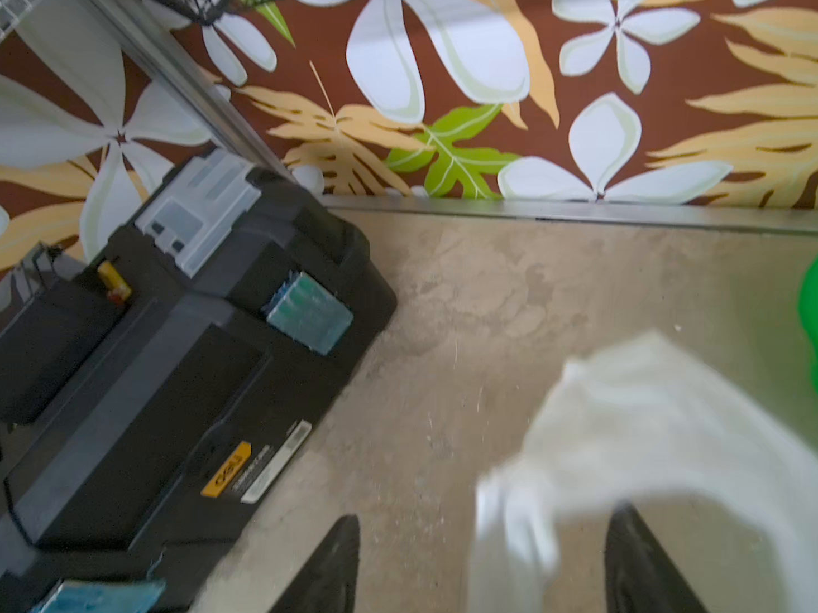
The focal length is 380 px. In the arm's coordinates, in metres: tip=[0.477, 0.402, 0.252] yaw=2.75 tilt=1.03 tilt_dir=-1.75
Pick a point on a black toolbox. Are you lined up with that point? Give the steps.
Black toolbox: pixel (150, 393)
Spot straight below the gripper: (554, 550)
Error right in the picture ~ -0.241 m
Error up in the picture ~ 0.084 m
Picture right, in the arm's axes = (cos(yaw), sin(yaw)) = (cos(2.75), sin(2.75)) = (-0.924, 0.382)
Picture up, in the arm's axes = (-sin(yaw), cos(yaw)) = (-0.382, -0.924)
Move = error right * picture right + error up * picture up = -0.241 * (-0.924, 0.382) + 0.084 * (-0.382, -0.924) = (0.191, -0.170) m
Goal = tip + move = (0.477, 0.402) + (0.191, -0.170) = (0.668, 0.232) m
Length of the move = sqrt(0.191**2 + (-0.170)**2) = 0.256 m
Lined up (within 0.02 m)? 0.256 >= 0.02, so no
